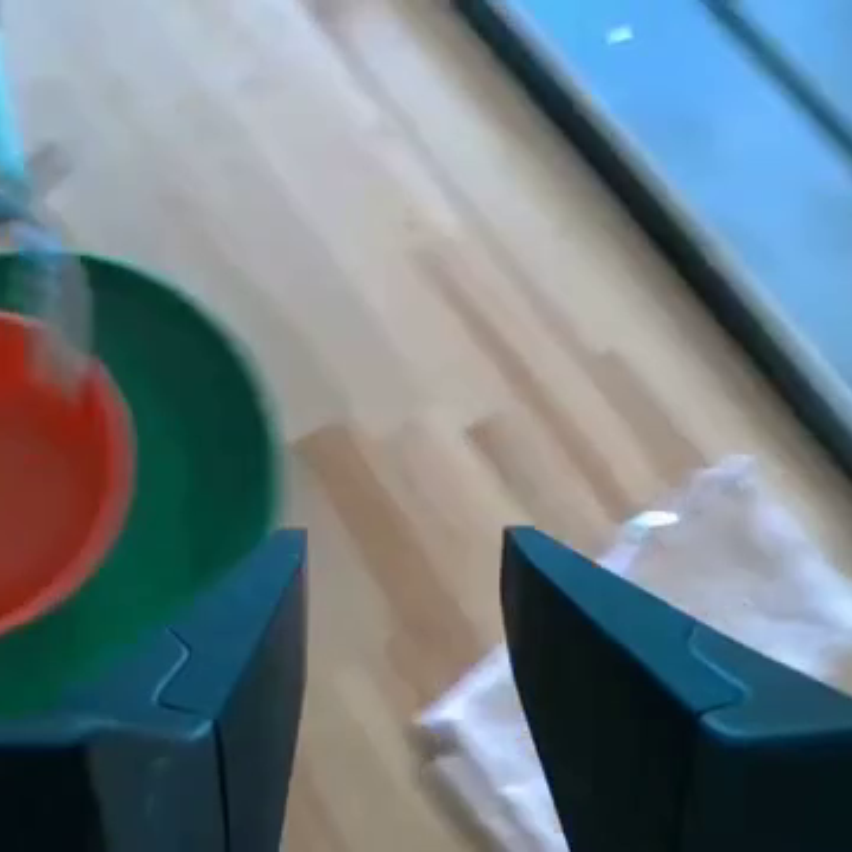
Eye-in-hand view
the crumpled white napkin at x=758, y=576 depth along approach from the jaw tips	11.0 inches
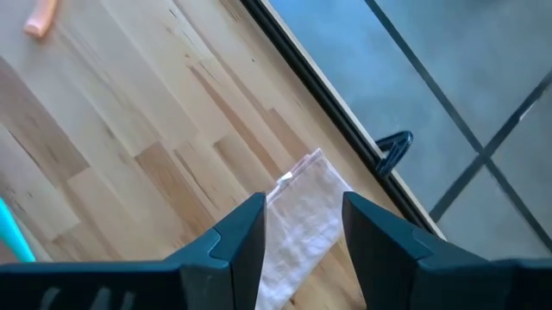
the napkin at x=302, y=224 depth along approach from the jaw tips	9.9 inches
